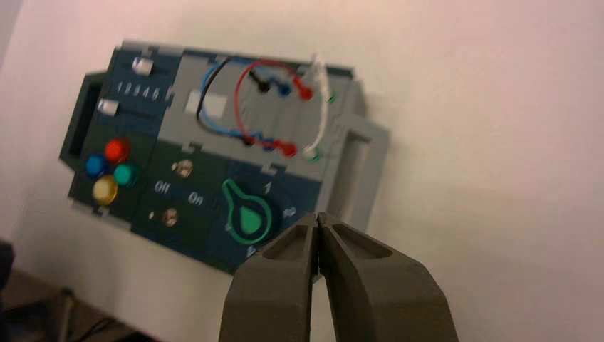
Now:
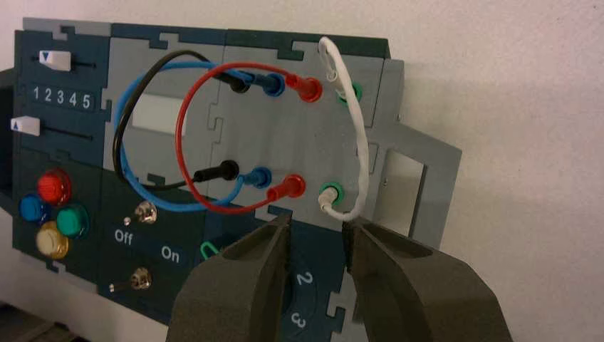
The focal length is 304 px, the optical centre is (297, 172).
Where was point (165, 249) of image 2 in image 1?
[192, 195]
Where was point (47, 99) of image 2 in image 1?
[126, 91]
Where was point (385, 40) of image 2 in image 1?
[353, 68]
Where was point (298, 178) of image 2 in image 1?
[293, 144]
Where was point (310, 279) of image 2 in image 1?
[293, 212]
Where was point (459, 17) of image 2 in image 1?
[404, 70]
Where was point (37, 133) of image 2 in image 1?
[113, 113]
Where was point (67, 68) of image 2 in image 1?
[148, 71]
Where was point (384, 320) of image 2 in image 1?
on the gripper
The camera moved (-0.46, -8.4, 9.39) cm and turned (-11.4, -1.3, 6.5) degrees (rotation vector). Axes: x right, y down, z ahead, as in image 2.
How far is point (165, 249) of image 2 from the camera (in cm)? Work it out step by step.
Match in image 1: (192, 195)
Lens distortion: small
Corrected for the turn = (192, 195) rotated by (11.4, 1.3, -6.5) degrees = (199, 146)
Shift in y = 146 − 249 = -103 px
Pixels from centre = 146 − 172 = -26 px
Depth = (focal length × move down − pixels from centre × move ahead) ÷ shift = (304 × (-8.4) − (-26) × 9.39) ÷ (-103) = (-2553.6 − (-244.14)) ÷ (-103) = -2309.46 ÷ (-103) = 22.4 cm
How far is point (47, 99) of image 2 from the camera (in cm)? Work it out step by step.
Match in image 1: (126, 91)
Lens distortion: small
Corrected for the turn = (126, 91) rotated by (11.4, 1.3, -6.5) degrees = (111, 45)
Shift in x = 111 − 47 = 64 px
Pixels from centre = 111 − 297 = -186 px
Depth = (focal length × move right − pixels from centre × move ahead) ÷ shift = (304 × (-0.46) − (-186) × 9.39) ÷ 64 = (-139.84 − (-1746.54)) ÷ 64 = 1606.7 ÷ 64 = 25.1 cm
